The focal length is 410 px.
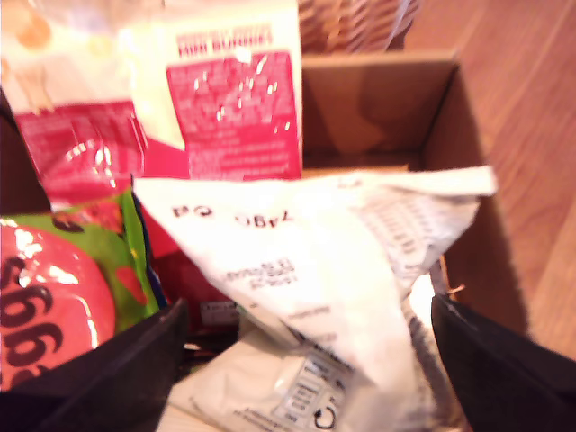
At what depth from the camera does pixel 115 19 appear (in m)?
0.160

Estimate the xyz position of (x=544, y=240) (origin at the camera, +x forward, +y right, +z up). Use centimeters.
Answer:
(20.0, 12.2, -1.0)

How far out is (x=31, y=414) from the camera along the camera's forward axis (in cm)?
6.8

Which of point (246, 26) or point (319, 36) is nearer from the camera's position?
point (246, 26)

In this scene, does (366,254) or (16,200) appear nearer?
(366,254)

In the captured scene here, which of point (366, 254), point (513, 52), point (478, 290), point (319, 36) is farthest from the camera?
point (513, 52)

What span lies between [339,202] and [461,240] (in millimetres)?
71

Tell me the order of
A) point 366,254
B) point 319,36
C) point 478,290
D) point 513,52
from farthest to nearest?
point 513,52
point 319,36
point 478,290
point 366,254

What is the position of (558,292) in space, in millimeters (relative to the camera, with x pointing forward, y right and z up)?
(189, 122, -33)

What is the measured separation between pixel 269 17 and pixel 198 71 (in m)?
0.035

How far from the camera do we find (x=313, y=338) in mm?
109

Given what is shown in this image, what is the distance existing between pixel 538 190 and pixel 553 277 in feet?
0.153

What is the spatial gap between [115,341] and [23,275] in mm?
47

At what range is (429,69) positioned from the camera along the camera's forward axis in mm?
165

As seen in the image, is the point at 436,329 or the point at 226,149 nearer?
the point at 436,329

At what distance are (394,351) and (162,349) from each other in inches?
2.50

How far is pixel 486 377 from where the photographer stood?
0.099 metres

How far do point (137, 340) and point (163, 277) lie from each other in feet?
0.210

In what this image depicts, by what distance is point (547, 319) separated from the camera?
18.5 centimetres

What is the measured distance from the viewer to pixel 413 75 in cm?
16.8

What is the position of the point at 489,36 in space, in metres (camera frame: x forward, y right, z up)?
(0.255, 0.122, 0.115)

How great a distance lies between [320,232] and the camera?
0.395 ft

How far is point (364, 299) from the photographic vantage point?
0.364ft
